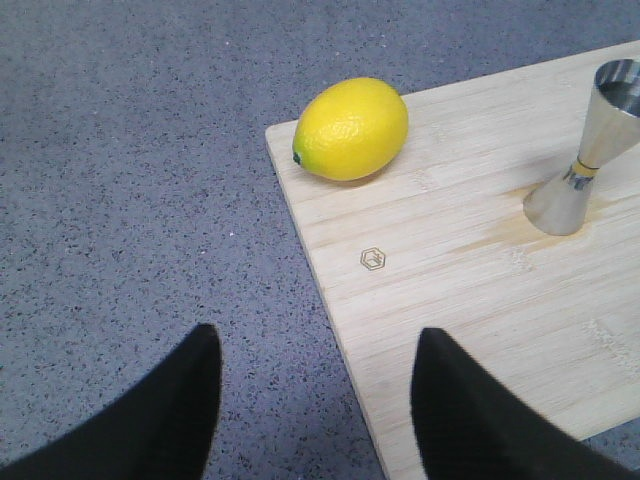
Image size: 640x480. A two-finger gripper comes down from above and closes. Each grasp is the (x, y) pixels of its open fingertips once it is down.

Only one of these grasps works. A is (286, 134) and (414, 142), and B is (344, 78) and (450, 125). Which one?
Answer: A

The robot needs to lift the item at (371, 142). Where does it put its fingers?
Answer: [[302, 107], [413, 156]]

